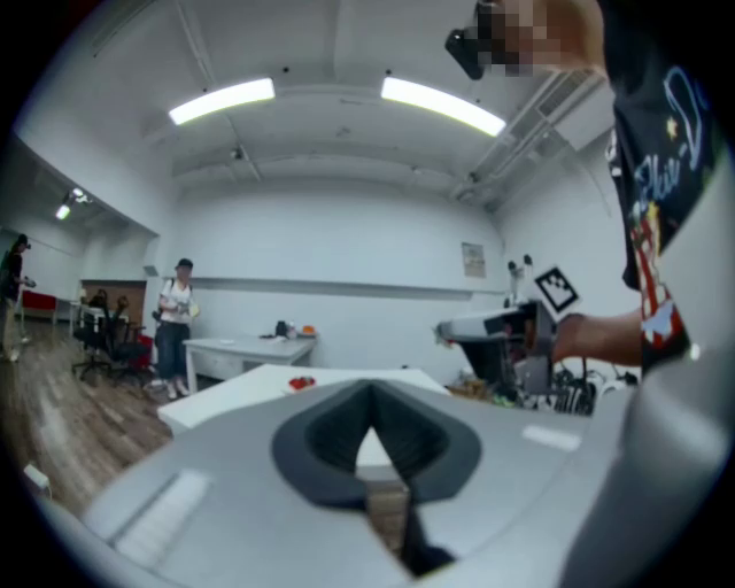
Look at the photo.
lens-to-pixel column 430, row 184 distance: 7.8ft.
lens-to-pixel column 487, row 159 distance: 6.0ft.
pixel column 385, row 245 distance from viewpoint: 7.5ft.
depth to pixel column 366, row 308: 7.3ft.
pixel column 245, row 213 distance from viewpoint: 6.8ft.
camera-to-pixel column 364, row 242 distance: 7.3ft.
